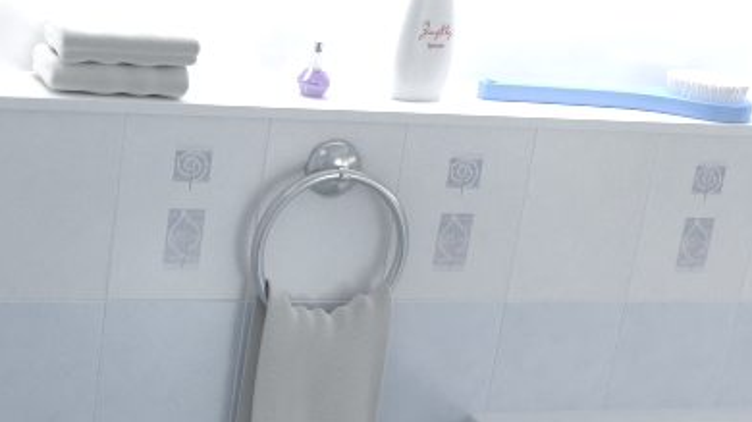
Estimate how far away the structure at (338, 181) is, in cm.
290.9
